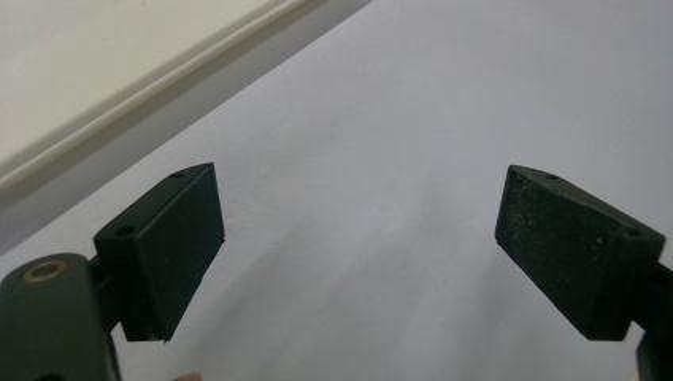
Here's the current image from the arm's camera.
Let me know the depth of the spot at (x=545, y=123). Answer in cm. approx. 16.0 cm
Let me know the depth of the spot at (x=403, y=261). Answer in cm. approx. 12.7 cm
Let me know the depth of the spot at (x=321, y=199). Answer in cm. approx. 14.0 cm
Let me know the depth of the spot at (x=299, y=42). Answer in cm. approx. 18.6 cm
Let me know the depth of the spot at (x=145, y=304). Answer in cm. approx. 7.0 cm
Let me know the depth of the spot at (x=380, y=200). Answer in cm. approx. 13.9 cm
